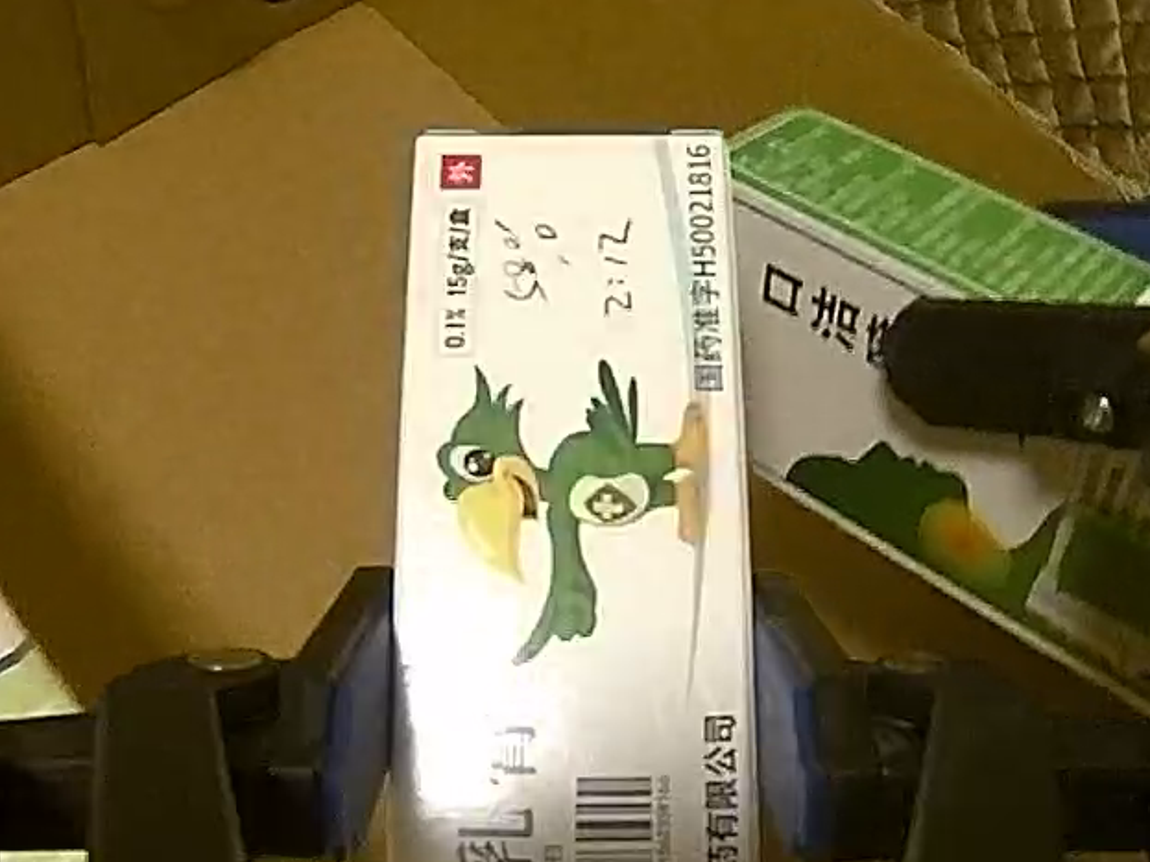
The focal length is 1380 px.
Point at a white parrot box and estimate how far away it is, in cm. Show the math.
Location: (569, 538)
Edges: (395, 555), (748, 555)
Apparent size = 748 − 395 = 353 px
Real size ≈ 3.6 cm
Distance from the camera = focal length × real size / apparent size = 1380 × 3.6 / 353 = 14.1 cm
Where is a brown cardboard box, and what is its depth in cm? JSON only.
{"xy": [87, 196], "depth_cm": 38.3}
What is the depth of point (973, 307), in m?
0.176
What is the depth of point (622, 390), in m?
0.146
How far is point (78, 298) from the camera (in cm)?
36.2
